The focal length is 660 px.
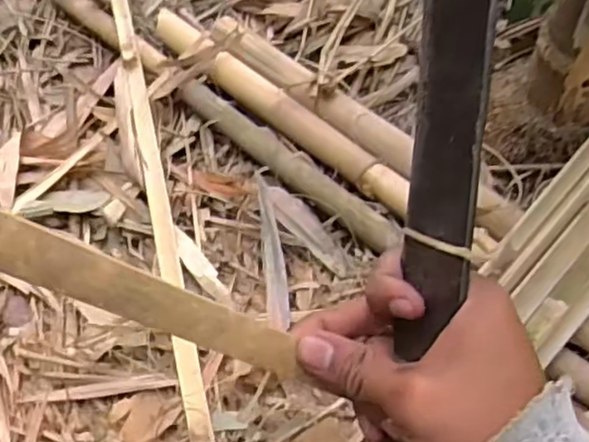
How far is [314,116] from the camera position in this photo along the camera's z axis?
34.49 inches

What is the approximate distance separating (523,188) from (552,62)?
15.3cm

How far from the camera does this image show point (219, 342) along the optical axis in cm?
25.4

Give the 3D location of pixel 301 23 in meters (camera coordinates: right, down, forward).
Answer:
(0.010, -0.299, 1.025)

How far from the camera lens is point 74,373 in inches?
28.31

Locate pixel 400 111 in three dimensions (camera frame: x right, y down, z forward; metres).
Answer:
(0.146, -0.151, 0.937)

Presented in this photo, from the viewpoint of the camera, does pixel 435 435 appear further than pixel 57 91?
No

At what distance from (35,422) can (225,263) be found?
272 mm

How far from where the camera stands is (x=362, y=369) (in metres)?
0.28

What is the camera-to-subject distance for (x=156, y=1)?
1.03 m

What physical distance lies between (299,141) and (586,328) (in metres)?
0.42

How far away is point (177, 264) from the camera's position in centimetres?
76.7

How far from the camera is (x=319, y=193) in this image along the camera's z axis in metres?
0.81

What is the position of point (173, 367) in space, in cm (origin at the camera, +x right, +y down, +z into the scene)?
(-13.2, 16.0, 71.2)

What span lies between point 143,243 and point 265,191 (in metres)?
0.17

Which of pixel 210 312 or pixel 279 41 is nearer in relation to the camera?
pixel 210 312

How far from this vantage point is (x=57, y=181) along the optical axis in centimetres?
84.4

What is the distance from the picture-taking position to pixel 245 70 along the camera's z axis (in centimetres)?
90.4

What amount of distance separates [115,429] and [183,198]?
0.982 ft

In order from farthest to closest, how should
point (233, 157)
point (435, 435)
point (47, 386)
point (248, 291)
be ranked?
point (233, 157)
point (248, 291)
point (47, 386)
point (435, 435)

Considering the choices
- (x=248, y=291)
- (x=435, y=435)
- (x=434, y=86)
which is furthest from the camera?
(x=248, y=291)

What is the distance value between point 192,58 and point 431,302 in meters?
0.70

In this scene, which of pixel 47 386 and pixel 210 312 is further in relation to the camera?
pixel 47 386
